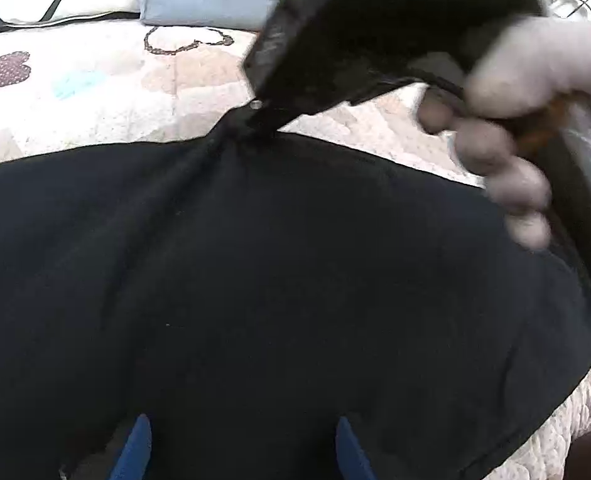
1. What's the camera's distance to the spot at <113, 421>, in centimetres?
10.1
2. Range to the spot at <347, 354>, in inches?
5.8
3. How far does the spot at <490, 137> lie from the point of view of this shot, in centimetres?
11.5
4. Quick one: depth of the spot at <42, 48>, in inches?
12.5
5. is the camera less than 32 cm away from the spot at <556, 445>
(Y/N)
Y
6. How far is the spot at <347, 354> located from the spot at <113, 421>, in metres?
0.091
